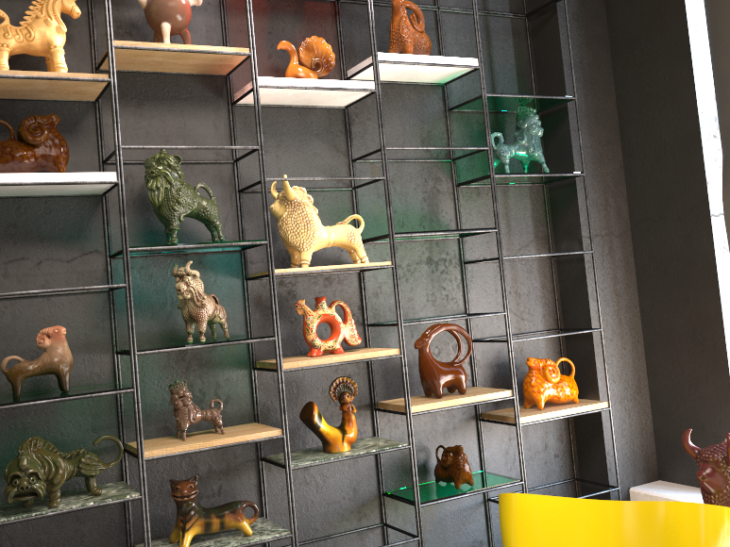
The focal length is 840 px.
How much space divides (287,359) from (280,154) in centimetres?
81

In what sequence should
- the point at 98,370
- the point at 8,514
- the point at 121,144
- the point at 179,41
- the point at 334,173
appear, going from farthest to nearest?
the point at 334,173 > the point at 179,41 > the point at 98,370 > the point at 121,144 > the point at 8,514

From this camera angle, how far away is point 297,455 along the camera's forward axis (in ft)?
10.1

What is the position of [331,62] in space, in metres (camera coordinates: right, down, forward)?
(-0.13, -0.82, 3.22)

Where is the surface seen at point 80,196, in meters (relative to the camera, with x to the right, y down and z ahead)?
(-0.99, -0.27, 2.88)

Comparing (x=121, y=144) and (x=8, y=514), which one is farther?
(x=121, y=144)

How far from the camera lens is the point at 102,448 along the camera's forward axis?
286 cm

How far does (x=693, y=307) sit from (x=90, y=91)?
101 inches

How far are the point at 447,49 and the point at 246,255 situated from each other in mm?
1326

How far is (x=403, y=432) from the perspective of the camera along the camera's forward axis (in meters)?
3.43

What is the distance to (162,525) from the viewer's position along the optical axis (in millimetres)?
2941

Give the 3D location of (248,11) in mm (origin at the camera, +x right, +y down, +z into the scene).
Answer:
(-413, -932, 2932)

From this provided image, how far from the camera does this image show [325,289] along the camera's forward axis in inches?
130

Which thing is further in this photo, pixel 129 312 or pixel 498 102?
pixel 498 102

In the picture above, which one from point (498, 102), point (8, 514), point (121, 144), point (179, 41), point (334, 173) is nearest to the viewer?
point (8, 514)

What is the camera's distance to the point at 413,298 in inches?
137

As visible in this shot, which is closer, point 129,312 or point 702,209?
point 129,312

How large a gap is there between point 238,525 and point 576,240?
1.92 metres

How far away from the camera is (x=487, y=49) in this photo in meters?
3.77

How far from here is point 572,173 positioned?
3.61 meters

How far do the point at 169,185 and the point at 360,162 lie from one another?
0.90 meters

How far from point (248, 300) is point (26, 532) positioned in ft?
3.54

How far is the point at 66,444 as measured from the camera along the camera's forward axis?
9.20ft
